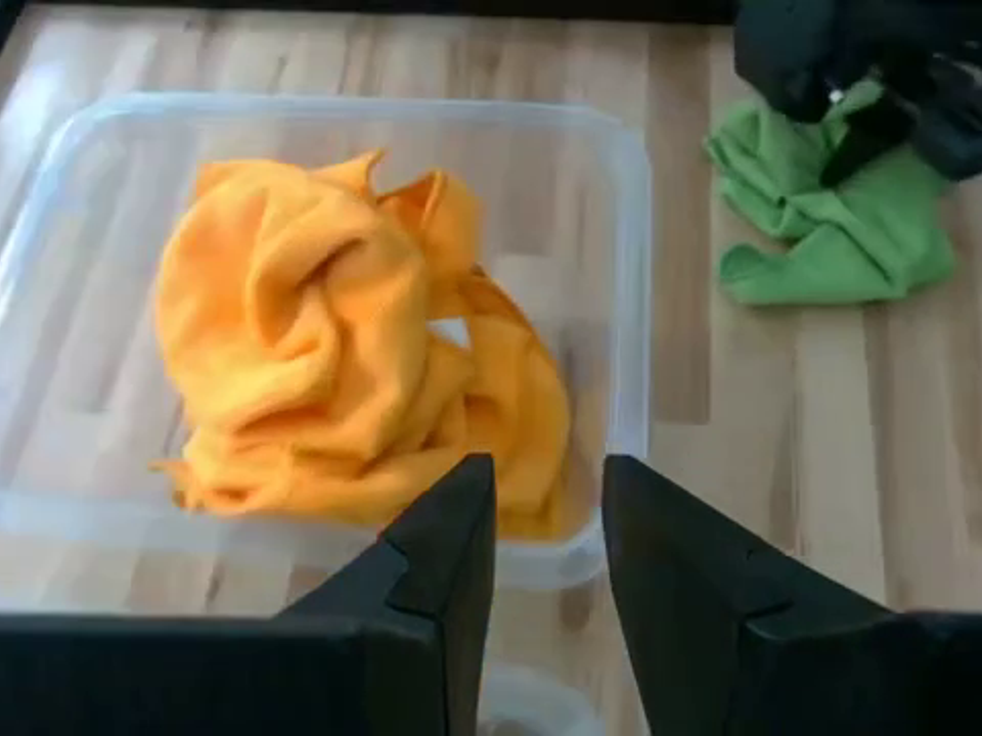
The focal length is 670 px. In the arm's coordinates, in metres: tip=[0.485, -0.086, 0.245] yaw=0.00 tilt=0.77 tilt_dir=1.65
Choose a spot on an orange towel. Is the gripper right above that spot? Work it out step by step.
Orange towel: at (342, 401)
Going straight down, the gripper lands at: (557, 570)
Error right in the image ≈ -0.072 m
Error up in the image ≈ 0.057 m
Image right, in the arm's axes = (cos(yaw), sin(yaw)) = (cos(0.00), sin(0.00)) = (1.000, 0.000)
Image up, in the arm's axes = (-sin(yaw), cos(yaw)) = (0.000, 1.000)
Move = error right · image right + error up · image up = -0.072 · (1.000, 0.000) + 0.057 · (0.000, 1.000) = (-0.072, 0.057) m
Target = tip + move = (0.485, -0.086) + (-0.072, 0.057) = (0.413, -0.029) m
Distance to move = √((-0.072)² + 0.057²) = 0.092 m
Lined up (within 0.02 m)? 0.092 ≥ 0.02, so no
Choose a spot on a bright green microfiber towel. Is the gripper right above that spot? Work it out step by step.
Bright green microfiber towel: at (870, 252)
Going straight down, the gripper lands at: (557, 570)
Error right in the image ≈ 0.184 m
Error up in the image ≈ 0.185 m
Image right, in the arm's axes = (cos(yaw), sin(yaw)) = (cos(0.00), sin(0.00)) = (1.000, 0.000)
Image up, in the arm's axes = (-sin(yaw), cos(yaw)) = (0.000, 1.000)
Move = error right · image right + error up · image up = 0.184 · (1.000, 0.000) + 0.185 · (0.000, 1.000) = (0.184, 0.185) m
Target = tip + move = (0.485, -0.086) + (0.184, 0.185) = (0.669, 0.099) m
Distance to move = √(0.184² + 0.185²) = 0.261 m
Lined up (within 0.02 m)? 0.261 ≥ 0.02, so no
